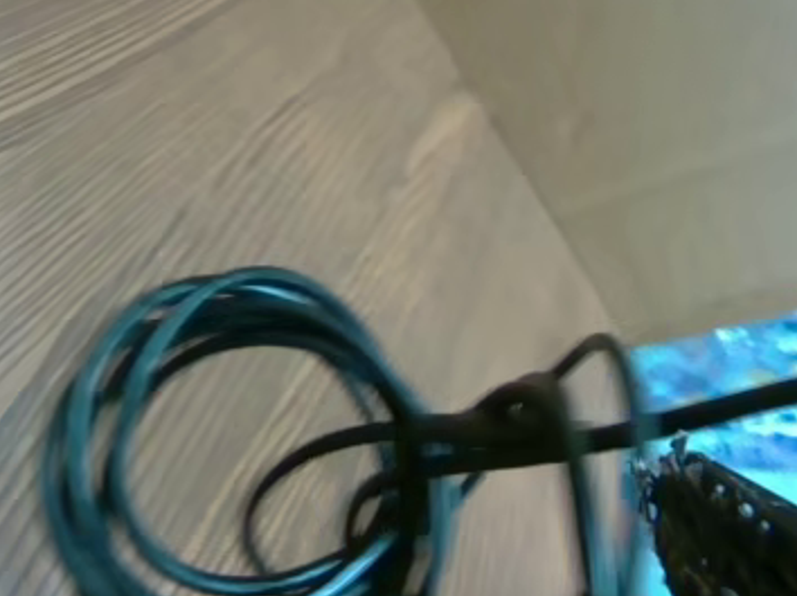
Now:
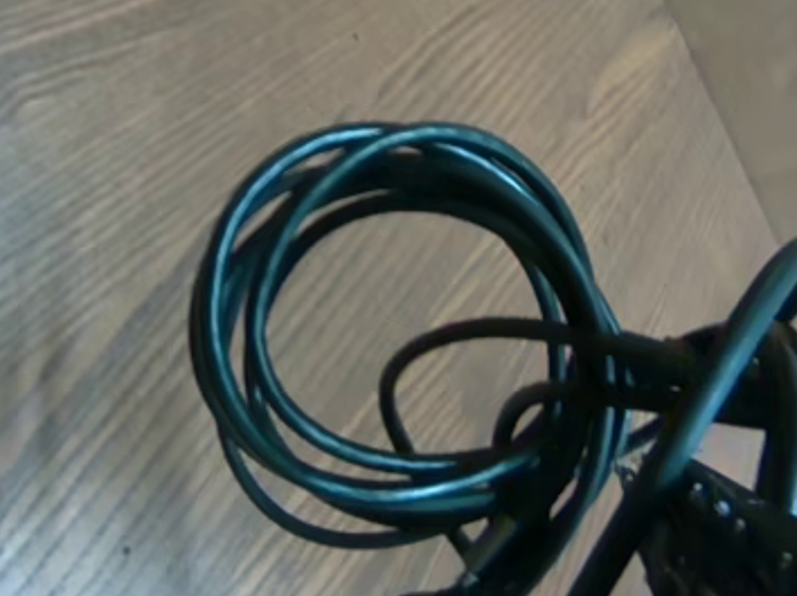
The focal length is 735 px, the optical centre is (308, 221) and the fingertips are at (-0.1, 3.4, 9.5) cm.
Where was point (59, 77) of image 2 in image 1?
out of view
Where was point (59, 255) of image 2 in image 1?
out of view
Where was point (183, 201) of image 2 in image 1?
[39, 307]
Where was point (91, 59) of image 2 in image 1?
out of view
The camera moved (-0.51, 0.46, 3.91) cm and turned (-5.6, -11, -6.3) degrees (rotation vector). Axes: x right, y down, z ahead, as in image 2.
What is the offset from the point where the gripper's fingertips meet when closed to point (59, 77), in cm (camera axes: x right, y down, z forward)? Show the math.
Match in image 1: out of view, so can't triangulate
Depth ≈ 29.6 cm
Right of the camera = (x - centre x) * depth / focal length = (59 - 308) * 29.6 / 735 = -10.0 cm
Down from the camera = (y - centre y) * depth / focal length = (77 - 221) * 29.6 / 735 = -5.8 cm
From the fingertips = (right, down, depth) - fingertips = (-10.0, -5.8, 29.6) - (-0.1, 3.4, 9.5) = (-9.9, -9.2, 20.1) cm
Would the fingertips close on that exact spot? no
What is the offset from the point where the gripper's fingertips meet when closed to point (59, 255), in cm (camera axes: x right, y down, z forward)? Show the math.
Match in image 1: out of view, so can't triangulate
Depth ≈ 28.1 cm
Right of the camera = (x - centre x) * depth / focal length = (59 - 308) * 28.1 / 735 = -9.5 cm
Down from the camera = (y - centre y) * depth / focal length = (255 - 221) * 28.1 / 735 = 1.3 cm
From the fingertips = (right, down, depth) - fingertips = (-9.5, 1.3, 28.1) - (-0.1, 3.4, 9.5) = (-9.4, -2.1, 18.6) cm
Would the fingertips close on that exact spot? no
